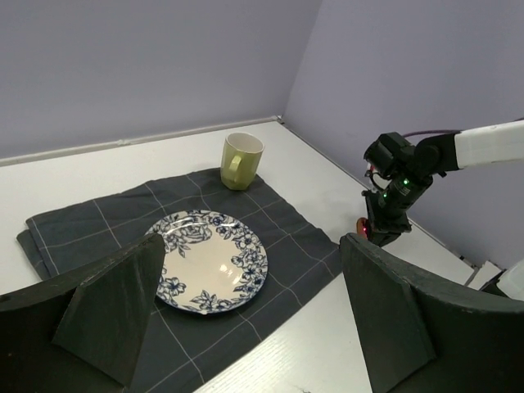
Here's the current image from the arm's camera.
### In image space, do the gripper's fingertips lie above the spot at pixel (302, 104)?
No.

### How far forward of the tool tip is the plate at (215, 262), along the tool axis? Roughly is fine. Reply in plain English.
I'd say 0.18 m.

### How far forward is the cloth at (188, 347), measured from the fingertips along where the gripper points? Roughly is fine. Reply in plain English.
Approximately 0.04 m.

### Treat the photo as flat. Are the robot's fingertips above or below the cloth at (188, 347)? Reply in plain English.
In the photo, the robot's fingertips are above the cloth at (188, 347).

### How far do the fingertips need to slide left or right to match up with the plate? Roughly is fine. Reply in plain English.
Roughly 0.08 m left.

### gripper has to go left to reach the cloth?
Yes

